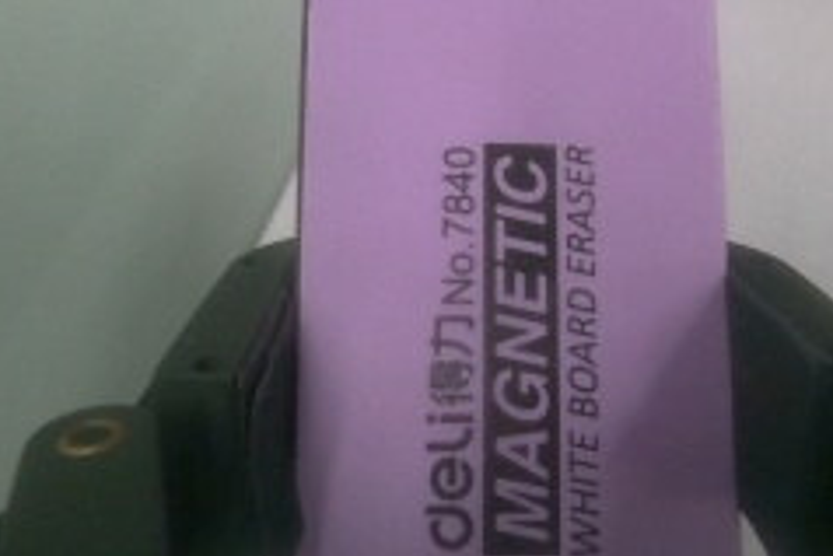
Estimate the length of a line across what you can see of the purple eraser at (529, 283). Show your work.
True span: about 4.4 cm
Edges: (302, 283), (722, 283)
Span in the image = 722 - 302 = 420 px
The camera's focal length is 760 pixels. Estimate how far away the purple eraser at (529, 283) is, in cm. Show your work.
Depth = focal length * true span / span in the image = 760 * 4.4 / 420 = 8.0 cm
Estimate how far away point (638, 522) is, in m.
0.077
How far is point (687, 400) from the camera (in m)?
0.078
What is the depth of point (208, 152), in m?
0.159
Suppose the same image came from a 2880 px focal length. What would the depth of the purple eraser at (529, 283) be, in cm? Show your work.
Depth = focal length * true span / span in the image = 2880 * 4.4 / 420 = 30.2 cm
